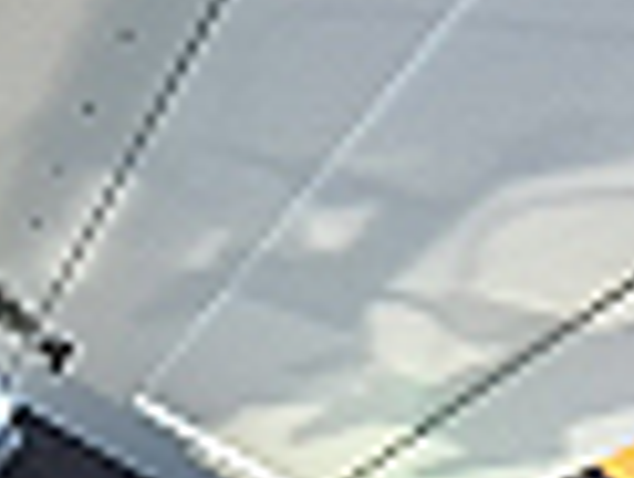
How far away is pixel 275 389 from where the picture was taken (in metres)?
0.755

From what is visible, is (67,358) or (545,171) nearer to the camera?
(545,171)

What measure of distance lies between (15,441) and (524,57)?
2.153 feet

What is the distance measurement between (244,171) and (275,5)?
0.398 feet

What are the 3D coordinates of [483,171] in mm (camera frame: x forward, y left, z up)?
(560, -97, 38)

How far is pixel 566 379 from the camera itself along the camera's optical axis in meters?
0.642

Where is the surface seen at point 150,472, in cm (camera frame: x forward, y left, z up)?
(89.5, 16.4, -23.0)

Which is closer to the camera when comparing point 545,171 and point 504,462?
point 545,171

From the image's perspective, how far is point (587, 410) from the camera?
65.6cm

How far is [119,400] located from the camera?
0.832 m

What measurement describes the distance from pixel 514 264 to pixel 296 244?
0.486 ft

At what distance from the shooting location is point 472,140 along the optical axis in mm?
549

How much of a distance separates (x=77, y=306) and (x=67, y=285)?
2.2 centimetres

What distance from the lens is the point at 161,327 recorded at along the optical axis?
747 mm

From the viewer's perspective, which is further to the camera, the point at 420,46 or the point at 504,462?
the point at 504,462

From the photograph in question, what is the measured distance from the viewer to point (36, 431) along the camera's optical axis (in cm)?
93.6

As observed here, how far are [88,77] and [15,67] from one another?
0.184 feet

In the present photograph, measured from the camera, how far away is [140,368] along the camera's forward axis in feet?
2.599

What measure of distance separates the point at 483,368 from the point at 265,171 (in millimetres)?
210

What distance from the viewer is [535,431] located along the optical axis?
69.0 centimetres

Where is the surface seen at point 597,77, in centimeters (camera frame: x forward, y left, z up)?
(50.1, -14.5, 8.2)
